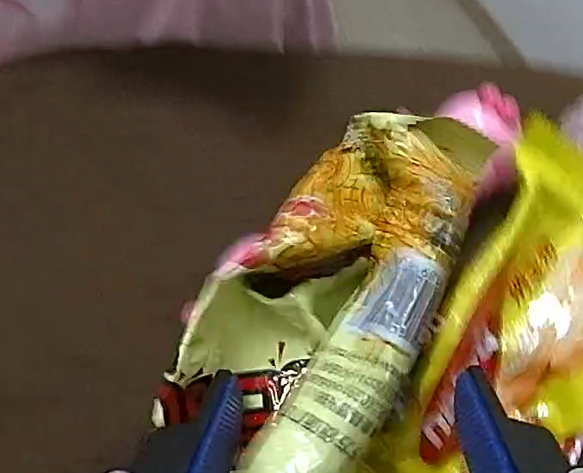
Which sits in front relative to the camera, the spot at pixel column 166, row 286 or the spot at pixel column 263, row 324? the spot at pixel column 263, row 324
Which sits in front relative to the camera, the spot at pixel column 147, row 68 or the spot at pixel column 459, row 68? the spot at pixel column 147, row 68
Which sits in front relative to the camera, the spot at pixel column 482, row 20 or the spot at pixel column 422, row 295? the spot at pixel column 422, row 295
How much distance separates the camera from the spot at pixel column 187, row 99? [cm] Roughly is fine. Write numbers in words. twenty-one centimetres
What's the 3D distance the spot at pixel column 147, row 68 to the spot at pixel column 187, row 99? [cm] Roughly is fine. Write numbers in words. three centimetres
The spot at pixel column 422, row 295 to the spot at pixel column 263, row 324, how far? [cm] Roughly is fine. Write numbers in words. four centimetres
